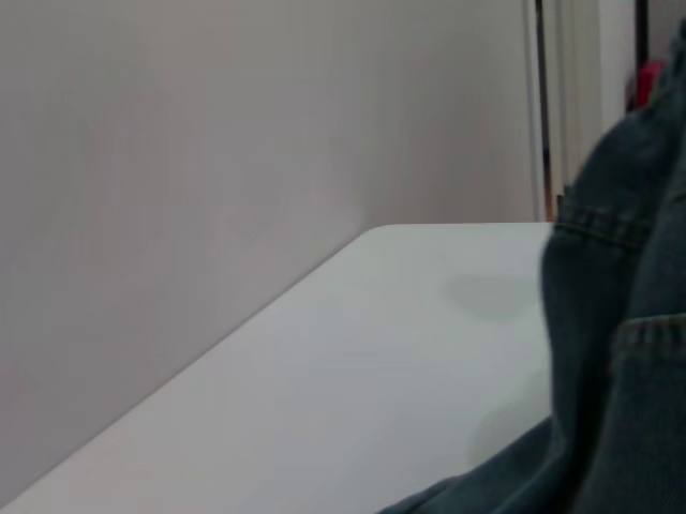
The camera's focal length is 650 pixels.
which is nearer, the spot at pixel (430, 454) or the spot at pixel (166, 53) It looks like the spot at pixel (430, 454) is nearer.
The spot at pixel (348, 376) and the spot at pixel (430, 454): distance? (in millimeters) The distance is about 98 mm.
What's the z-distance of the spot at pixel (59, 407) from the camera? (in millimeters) About 387 mm.
